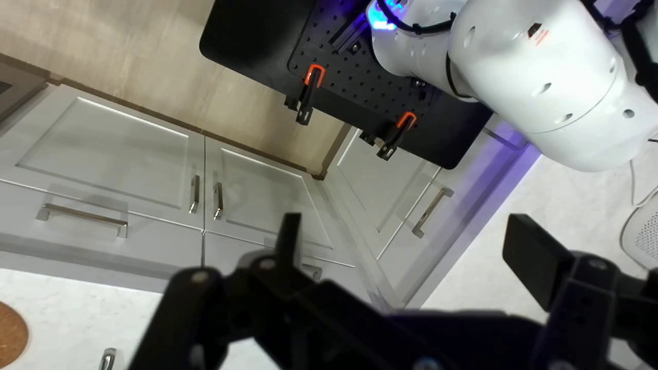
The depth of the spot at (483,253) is 83.8 centimeters.
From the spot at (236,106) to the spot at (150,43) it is 35.1 centimeters.
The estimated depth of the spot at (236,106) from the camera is 146.7 centimeters.
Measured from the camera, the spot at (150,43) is 128.3 centimeters away.
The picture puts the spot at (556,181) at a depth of 79.4 centimeters.
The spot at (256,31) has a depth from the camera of 61.7 centimeters.
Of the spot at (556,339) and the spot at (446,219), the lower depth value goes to the spot at (556,339).
